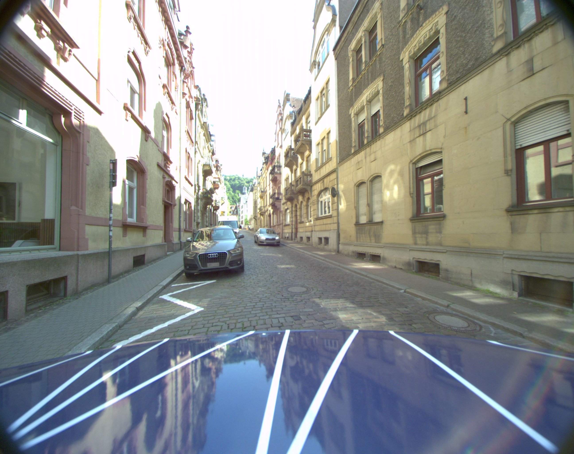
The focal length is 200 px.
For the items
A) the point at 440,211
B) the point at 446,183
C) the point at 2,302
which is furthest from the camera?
the point at 440,211

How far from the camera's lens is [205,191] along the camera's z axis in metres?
20.8

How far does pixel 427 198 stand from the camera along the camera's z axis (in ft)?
24.9

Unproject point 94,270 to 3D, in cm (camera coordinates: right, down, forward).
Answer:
(-466, 99, 484)

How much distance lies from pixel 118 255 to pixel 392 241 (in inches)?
349

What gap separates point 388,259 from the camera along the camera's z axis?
7472mm

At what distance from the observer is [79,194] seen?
456cm

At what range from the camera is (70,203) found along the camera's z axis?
440 cm

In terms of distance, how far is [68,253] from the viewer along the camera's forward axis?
4.34m

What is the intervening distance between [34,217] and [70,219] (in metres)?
2.01

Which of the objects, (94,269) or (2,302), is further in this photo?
(94,269)

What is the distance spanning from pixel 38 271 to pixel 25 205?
10.5ft

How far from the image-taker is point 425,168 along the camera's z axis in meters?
6.27

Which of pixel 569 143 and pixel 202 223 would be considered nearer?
pixel 569 143

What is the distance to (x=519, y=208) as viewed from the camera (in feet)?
13.8

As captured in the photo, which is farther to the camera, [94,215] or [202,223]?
[202,223]

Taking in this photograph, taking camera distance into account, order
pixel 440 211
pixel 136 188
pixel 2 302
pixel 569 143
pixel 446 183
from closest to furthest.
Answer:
pixel 2 302 < pixel 569 143 < pixel 446 183 < pixel 440 211 < pixel 136 188

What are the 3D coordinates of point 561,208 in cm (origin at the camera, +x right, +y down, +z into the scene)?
(502, -39, 371)

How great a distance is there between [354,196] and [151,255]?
928 cm

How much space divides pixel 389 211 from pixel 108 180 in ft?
28.4

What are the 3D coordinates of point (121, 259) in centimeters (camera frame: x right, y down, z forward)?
(-499, 92, 605)

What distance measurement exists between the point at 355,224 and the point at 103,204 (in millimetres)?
9231

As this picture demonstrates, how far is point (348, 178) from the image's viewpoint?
1023 centimetres
